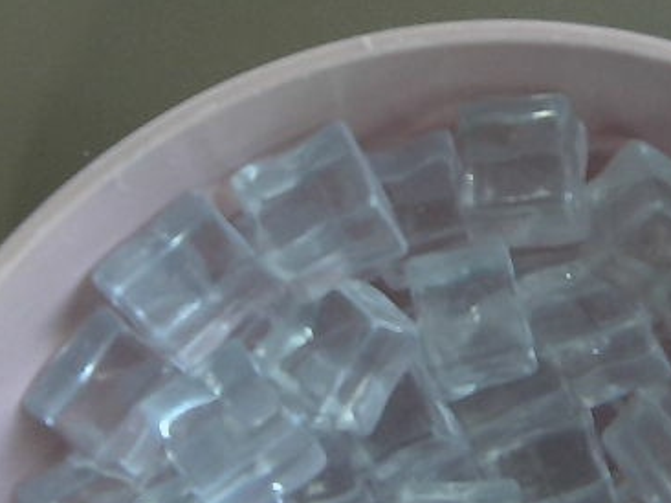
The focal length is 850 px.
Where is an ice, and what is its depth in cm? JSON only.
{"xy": [523, 145], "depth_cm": 15.9}
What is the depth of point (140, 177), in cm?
13.2
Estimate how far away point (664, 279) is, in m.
0.163
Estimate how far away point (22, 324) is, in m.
0.139
